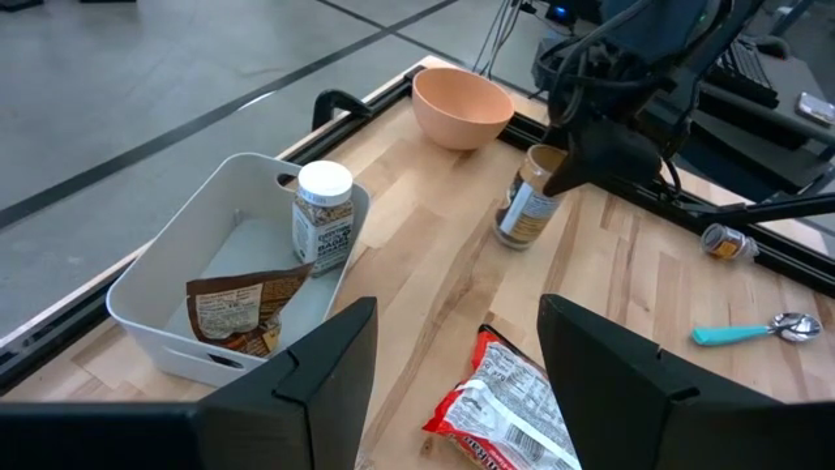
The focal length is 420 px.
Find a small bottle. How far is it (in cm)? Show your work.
Pixel: (324, 213)
Endpoints: (292, 218), (352, 218)
Apparent size = 352 − 292 = 60 px
Actual size ≈ 5.3 cm
Depth = focal length × actual size / apparent size = 420 × 5.3 / 60 = 37.1 cm
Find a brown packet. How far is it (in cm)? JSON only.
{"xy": [242, 307], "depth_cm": 28.3}
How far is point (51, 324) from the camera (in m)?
0.318
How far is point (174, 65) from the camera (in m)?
2.167
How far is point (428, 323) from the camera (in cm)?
41.3
